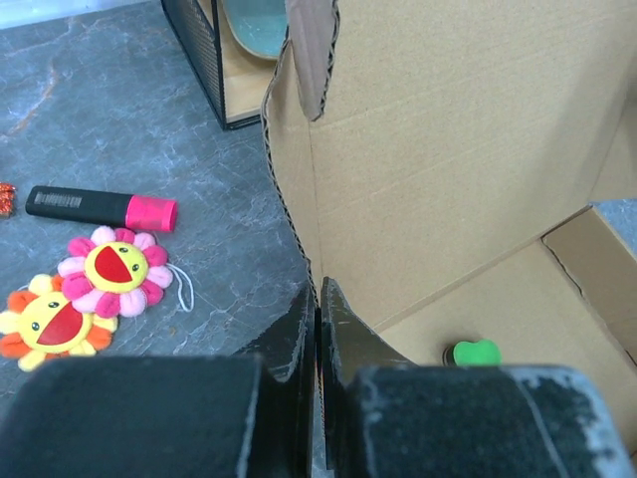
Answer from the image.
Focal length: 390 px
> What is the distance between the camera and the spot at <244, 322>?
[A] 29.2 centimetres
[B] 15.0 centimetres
[A] 29.2 centimetres
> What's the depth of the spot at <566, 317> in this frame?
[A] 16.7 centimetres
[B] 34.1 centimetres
[B] 34.1 centimetres
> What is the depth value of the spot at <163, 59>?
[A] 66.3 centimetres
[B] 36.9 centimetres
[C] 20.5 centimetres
[B] 36.9 centimetres
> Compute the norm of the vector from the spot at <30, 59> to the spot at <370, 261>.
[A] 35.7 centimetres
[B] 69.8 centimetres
[A] 35.7 centimetres
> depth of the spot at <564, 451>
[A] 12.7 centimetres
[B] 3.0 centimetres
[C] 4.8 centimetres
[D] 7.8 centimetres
[B] 3.0 centimetres
